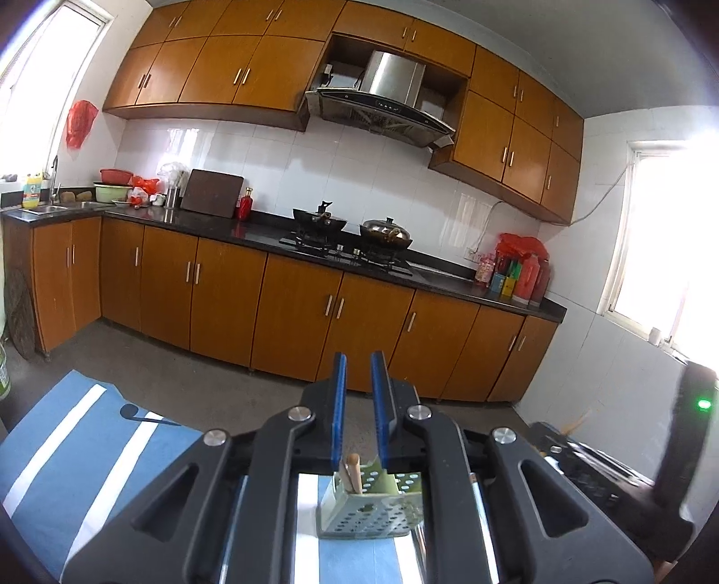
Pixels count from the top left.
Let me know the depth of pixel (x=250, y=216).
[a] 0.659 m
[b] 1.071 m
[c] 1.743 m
c
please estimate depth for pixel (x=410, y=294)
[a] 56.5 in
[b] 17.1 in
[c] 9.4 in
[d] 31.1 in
a
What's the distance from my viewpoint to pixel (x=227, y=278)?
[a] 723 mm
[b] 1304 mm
b
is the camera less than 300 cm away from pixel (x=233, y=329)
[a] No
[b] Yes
b
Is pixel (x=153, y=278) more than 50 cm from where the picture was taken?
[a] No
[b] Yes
b
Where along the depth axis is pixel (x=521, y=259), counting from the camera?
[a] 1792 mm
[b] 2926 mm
a
